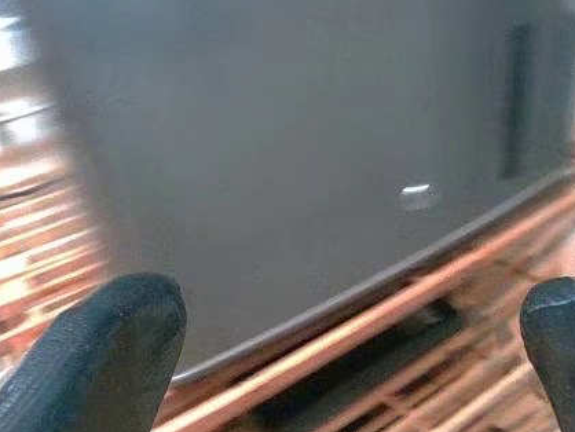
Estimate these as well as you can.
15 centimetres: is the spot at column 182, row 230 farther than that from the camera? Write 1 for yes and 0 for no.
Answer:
1
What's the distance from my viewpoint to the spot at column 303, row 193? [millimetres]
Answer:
333 millimetres
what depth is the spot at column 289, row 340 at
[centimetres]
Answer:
37.1 centimetres
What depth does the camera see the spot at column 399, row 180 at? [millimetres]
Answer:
379 millimetres
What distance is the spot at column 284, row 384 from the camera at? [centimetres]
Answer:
36.0 centimetres
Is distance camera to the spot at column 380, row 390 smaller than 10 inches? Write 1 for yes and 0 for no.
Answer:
0
